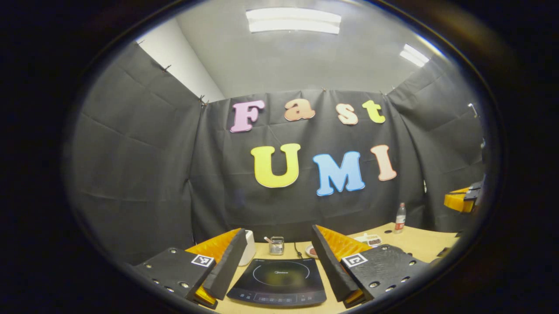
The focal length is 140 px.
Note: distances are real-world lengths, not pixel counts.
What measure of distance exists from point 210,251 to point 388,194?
4.132 ft

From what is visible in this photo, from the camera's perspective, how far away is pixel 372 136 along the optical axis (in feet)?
3.284

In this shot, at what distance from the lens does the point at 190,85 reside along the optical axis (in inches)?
54.30

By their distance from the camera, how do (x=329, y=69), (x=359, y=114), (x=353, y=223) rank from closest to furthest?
(x=353, y=223) < (x=359, y=114) < (x=329, y=69)

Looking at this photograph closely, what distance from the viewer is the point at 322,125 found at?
1070 millimetres

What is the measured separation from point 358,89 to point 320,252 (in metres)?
3.123

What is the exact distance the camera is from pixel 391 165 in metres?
0.909

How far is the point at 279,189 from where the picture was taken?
953mm

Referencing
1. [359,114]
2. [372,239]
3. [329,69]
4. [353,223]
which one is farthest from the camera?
[329,69]

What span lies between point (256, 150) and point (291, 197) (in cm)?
46.8

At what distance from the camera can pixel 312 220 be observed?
88.7 centimetres

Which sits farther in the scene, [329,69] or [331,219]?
[329,69]

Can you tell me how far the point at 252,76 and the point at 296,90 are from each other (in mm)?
1419

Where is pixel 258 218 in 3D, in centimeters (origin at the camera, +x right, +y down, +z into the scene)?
(-14.6, 47.0, 90.3)

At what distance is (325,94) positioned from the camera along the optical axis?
1187mm

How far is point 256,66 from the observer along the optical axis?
6.083 ft

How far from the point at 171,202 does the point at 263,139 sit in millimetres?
893

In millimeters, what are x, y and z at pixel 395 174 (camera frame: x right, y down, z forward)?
(1000, 139, 884)

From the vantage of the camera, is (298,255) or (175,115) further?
(175,115)

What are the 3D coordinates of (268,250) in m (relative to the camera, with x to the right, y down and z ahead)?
(-0.070, 0.652, 0.708)

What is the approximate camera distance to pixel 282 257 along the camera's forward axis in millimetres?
604

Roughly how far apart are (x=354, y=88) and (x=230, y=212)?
120.38 inches
